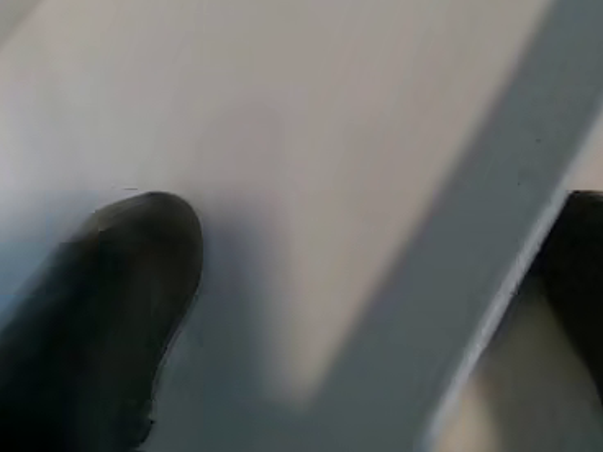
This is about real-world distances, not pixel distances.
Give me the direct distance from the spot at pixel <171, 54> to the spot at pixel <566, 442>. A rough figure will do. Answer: 11 cm.
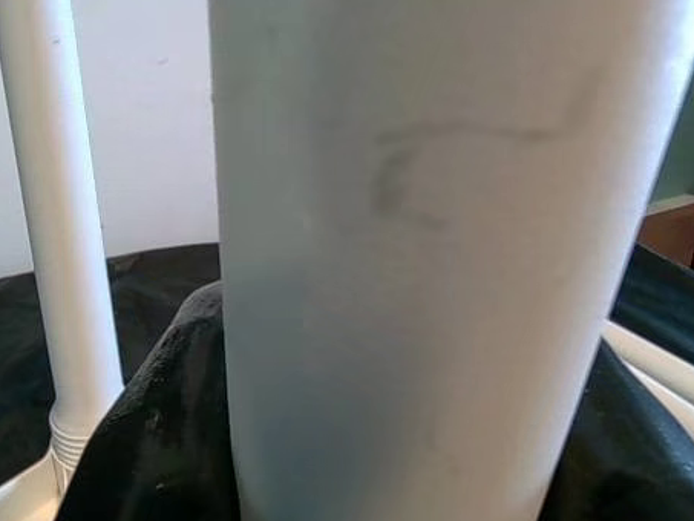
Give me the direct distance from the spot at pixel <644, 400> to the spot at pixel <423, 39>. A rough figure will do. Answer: 4 cm.
